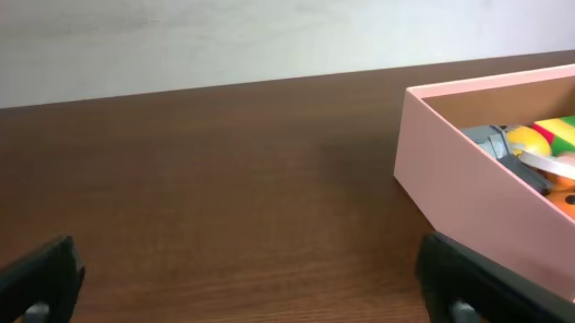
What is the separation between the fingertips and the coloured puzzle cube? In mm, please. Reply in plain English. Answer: That's about 374mm.
